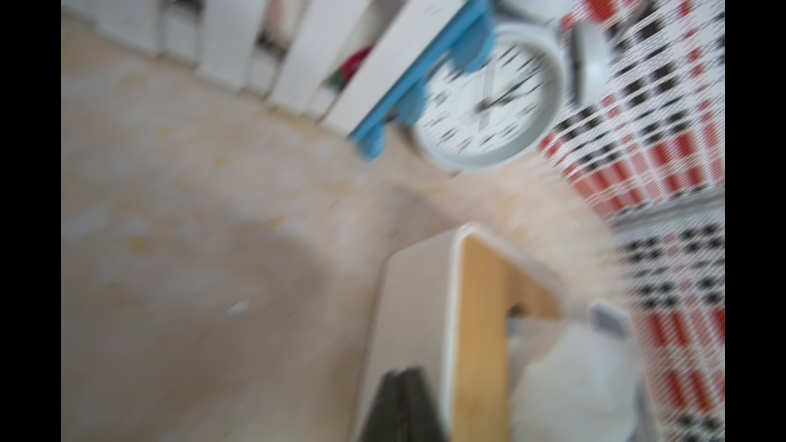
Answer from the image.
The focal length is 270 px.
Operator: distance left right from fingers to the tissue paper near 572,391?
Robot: Compared with the fingertips, the tissue paper near 572,391 sits off to the side by 7.4 cm to the right.
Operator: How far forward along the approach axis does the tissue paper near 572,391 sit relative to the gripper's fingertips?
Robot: The tissue paper near 572,391 lies ahead of the gripper tips, along the gripper axis, by 1.2 cm.
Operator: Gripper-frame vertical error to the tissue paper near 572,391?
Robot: In the eye-in-hand camera, the up/down gap between the gripper's aim and the tissue paper near 572,391 is 2.0 cm down.
